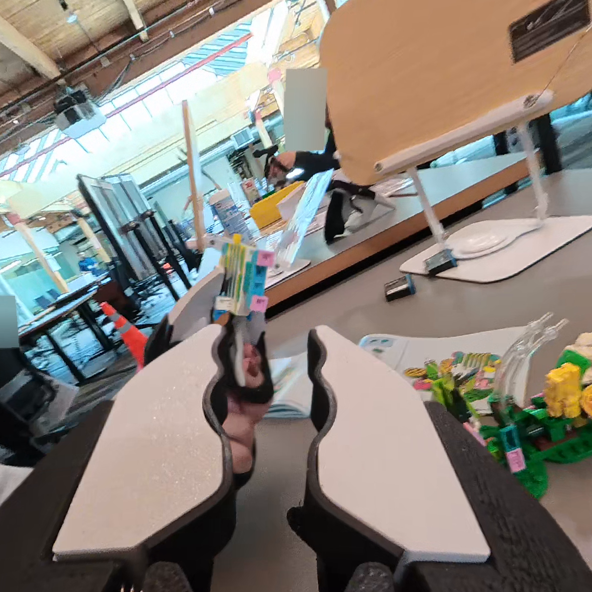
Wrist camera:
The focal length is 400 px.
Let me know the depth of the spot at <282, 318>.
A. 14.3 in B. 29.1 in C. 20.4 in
B
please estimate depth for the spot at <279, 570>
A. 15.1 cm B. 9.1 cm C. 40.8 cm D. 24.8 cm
D
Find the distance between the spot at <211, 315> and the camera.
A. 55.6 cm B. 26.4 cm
B
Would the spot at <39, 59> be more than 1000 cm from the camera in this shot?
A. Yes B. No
B
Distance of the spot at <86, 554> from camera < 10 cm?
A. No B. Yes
B
